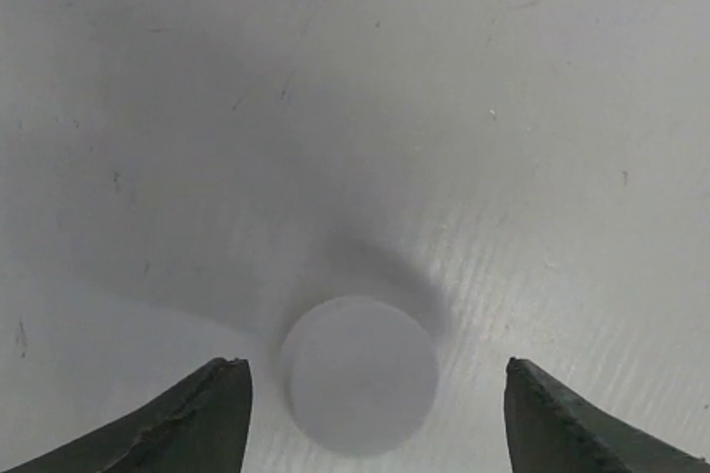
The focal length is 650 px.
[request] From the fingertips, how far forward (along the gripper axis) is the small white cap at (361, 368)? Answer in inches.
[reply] 0.5in.
